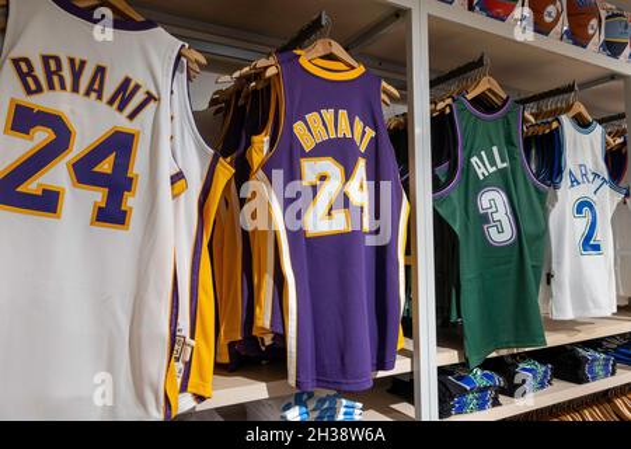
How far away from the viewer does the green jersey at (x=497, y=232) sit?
~5.2 ft
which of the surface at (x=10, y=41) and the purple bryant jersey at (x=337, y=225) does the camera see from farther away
the purple bryant jersey at (x=337, y=225)
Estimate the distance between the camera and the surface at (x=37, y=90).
~3.6 ft
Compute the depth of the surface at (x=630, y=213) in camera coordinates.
~6.8 ft
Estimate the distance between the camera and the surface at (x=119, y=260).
~3.7 ft
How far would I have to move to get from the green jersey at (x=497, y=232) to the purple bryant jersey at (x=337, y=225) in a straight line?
~1.8 ft
